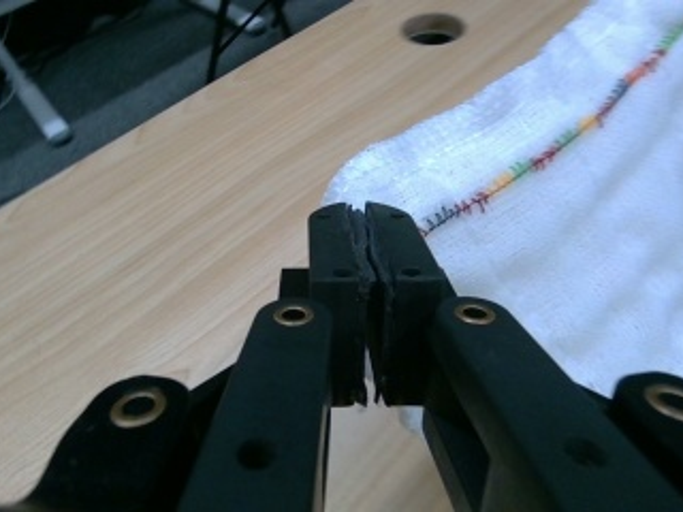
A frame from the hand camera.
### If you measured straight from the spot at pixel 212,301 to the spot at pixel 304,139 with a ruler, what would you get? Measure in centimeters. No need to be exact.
13

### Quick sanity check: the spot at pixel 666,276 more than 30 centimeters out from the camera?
no

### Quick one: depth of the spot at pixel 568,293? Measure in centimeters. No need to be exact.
13

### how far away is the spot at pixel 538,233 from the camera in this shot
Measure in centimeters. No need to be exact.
12

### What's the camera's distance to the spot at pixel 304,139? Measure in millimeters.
296

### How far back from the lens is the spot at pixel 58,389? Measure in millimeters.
205

